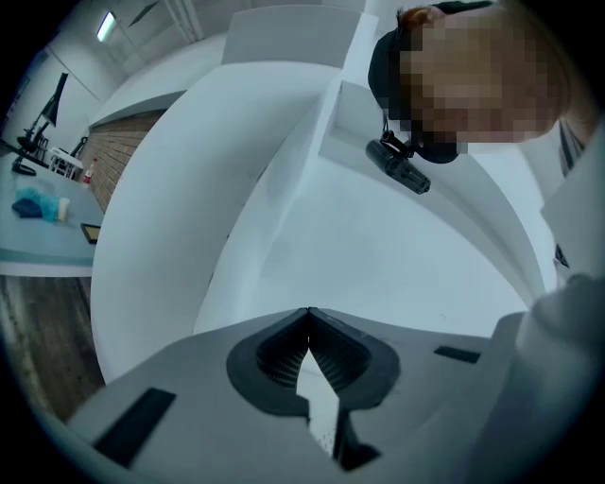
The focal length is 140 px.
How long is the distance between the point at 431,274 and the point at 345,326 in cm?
48.4

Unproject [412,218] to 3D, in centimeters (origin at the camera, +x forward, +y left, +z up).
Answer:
(38.5, -33.8, 7.0)

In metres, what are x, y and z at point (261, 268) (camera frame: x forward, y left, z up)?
(0.357, 0.112, -0.072)

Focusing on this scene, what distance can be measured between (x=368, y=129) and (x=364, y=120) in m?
0.03

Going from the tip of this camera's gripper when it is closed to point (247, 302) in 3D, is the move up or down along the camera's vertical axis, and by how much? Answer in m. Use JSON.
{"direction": "down", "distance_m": 0.111}

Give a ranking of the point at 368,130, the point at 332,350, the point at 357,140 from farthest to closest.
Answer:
the point at 357,140 > the point at 368,130 > the point at 332,350

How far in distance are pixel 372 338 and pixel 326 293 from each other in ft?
1.02

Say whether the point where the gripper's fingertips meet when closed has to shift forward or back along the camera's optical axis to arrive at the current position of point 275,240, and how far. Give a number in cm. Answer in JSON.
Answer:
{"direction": "forward", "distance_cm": 26.0}

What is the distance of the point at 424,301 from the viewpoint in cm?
35.4

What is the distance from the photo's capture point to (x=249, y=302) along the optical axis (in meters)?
0.35

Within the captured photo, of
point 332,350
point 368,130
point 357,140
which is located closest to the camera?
point 332,350

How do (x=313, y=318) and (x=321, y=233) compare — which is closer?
(x=313, y=318)

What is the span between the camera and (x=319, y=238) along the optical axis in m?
0.37

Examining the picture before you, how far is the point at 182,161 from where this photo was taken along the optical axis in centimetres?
19.8

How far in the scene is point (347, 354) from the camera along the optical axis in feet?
0.21

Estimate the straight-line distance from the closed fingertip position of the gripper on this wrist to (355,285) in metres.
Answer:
0.29

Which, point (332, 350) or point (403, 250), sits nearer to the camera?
point (332, 350)

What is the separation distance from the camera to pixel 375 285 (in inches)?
14.21

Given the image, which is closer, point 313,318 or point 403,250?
point 313,318

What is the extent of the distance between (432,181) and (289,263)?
1.766 ft

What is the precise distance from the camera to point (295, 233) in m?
0.37

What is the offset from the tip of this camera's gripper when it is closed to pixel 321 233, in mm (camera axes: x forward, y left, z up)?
(266, -37, 75)

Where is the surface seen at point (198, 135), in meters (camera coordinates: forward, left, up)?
(0.205, 0.212, 0.210)

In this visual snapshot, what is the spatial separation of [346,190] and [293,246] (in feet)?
0.72

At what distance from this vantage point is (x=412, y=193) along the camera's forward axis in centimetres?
39.5

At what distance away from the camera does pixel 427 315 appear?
34.8 cm

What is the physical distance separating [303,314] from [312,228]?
0.969 ft
